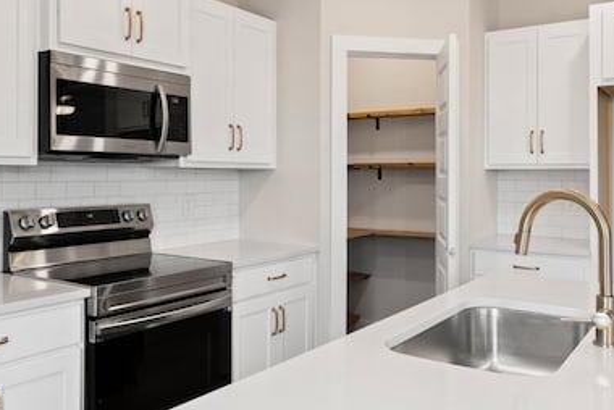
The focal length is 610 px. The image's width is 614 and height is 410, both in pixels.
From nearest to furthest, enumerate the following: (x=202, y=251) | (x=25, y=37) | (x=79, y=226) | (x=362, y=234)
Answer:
(x=25, y=37) → (x=79, y=226) → (x=202, y=251) → (x=362, y=234)

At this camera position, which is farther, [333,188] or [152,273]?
[333,188]

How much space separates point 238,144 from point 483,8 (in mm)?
1796

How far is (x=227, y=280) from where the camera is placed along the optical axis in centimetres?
283

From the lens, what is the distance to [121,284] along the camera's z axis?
7.59 ft

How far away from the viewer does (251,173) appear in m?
3.77

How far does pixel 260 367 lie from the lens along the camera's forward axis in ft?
10.2

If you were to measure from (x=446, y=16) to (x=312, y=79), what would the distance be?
0.89 metres

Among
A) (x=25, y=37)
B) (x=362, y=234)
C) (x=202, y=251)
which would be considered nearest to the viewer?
(x=25, y=37)

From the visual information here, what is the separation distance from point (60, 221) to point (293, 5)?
1.82 metres

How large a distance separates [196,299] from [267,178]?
3.99 feet

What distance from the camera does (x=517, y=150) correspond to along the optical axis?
3.75 meters

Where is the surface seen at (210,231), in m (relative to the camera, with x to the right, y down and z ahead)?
(-0.57, 0.16, 3.63)

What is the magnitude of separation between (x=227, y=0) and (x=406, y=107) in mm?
1600

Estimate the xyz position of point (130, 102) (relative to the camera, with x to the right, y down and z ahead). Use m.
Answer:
(-0.77, -0.45, 2.66)

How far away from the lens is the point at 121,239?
3.01m

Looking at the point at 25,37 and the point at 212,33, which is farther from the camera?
the point at 212,33

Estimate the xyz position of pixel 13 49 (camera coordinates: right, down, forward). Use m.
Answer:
(-1.10, -0.59, 2.29)

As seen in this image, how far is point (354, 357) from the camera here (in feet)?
4.63

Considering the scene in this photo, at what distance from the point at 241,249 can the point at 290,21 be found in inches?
54.1

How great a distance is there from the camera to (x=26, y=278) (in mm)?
2400

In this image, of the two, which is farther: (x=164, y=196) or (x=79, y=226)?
(x=164, y=196)

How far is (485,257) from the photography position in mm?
3609
